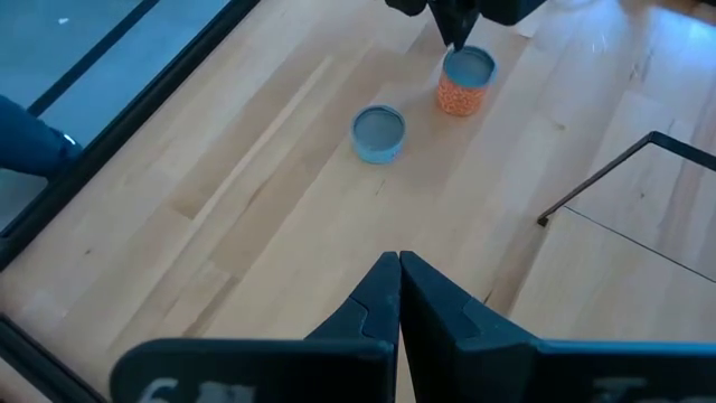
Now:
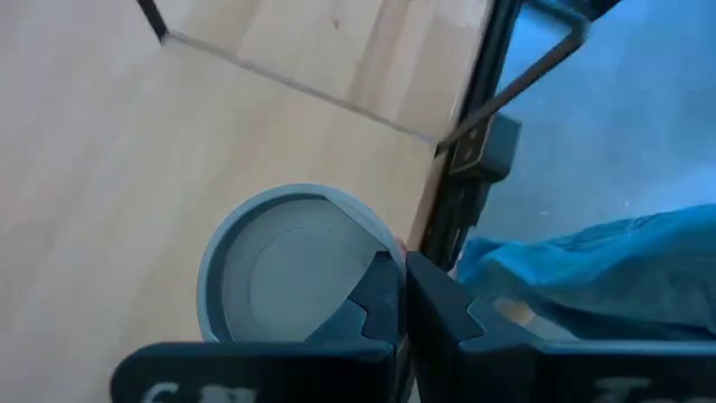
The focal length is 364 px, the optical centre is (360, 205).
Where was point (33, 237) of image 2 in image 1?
hidden
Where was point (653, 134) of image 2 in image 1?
out of view
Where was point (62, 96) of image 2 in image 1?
[468, 225]
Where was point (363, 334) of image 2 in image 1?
on the gripper
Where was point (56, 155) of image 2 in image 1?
[465, 262]
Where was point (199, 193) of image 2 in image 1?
[585, 309]
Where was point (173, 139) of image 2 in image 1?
[567, 270]
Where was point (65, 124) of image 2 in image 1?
[470, 243]
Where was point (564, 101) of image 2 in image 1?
out of view
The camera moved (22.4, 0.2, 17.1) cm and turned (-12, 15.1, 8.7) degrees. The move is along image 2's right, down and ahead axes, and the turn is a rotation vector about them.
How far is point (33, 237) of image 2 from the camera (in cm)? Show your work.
Same point in image 1: hidden, so can't triangulate
Depth by eye ≈ 24.3 cm
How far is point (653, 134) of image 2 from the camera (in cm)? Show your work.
Same point in image 1: out of view, so can't triangulate
Depth by eye ≈ 142.6 cm
